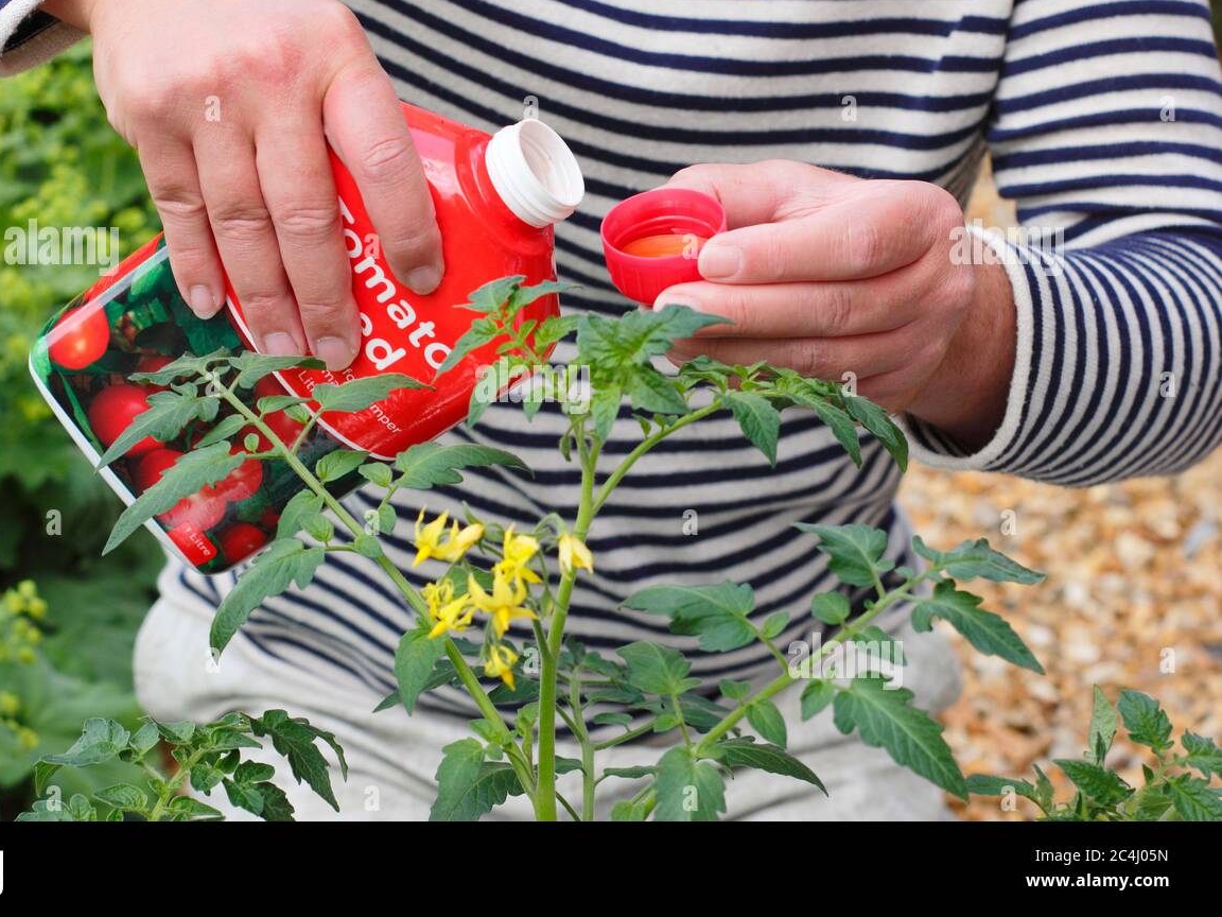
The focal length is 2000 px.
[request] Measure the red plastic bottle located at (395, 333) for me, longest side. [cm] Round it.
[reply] Approximately 18cm.
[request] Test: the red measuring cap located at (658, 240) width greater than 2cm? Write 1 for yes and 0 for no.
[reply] 1
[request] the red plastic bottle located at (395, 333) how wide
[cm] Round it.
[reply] It measures about 10cm.
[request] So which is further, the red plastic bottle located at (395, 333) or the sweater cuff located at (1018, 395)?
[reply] The sweater cuff, by depth.
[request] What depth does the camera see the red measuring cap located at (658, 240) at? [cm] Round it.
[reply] Maybe 65cm.
